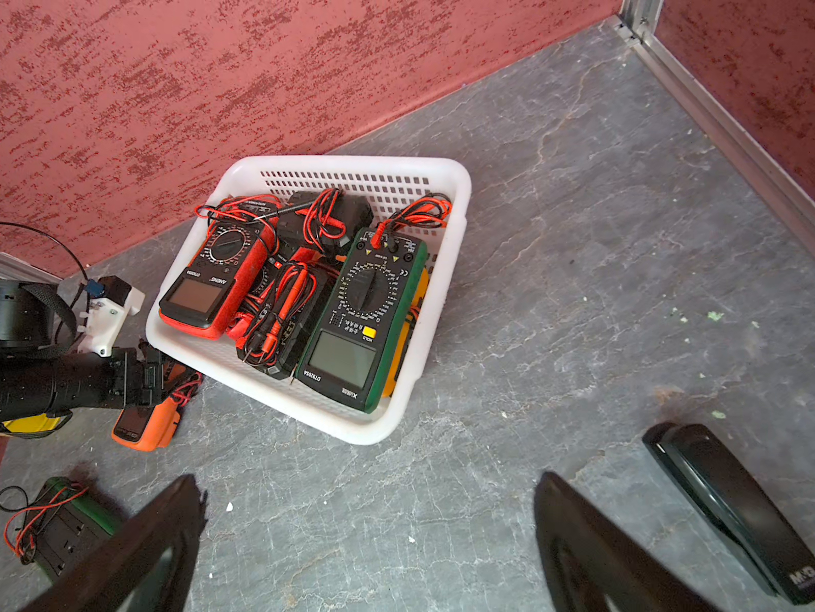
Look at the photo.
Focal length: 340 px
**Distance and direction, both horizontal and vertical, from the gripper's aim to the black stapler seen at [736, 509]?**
Needs 9.5 in to the right and 4.9 in down to point at the black stapler seen at [736, 509].

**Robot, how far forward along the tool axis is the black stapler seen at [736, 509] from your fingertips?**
It's 3.2 in.

